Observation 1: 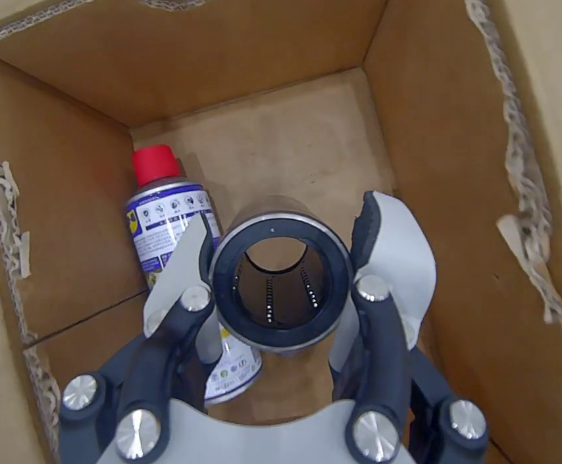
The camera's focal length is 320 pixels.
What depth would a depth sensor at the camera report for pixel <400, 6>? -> 17.2cm
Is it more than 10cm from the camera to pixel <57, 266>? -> yes
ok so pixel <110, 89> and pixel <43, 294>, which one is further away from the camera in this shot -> pixel <110, 89>
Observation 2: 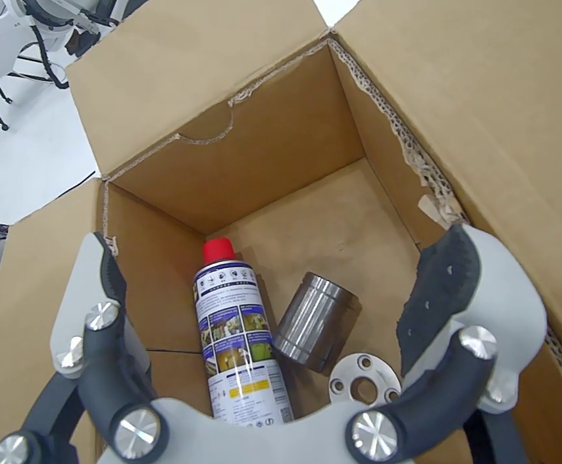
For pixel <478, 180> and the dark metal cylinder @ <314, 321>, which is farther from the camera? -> the dark metal cylinder @ <314, 321>
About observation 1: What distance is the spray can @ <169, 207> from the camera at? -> 21.7cm
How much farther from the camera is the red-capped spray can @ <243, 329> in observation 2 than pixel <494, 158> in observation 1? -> 13.6cm
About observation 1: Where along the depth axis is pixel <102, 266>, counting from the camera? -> 19.9cm
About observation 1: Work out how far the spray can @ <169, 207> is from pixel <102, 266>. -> 5.7cm
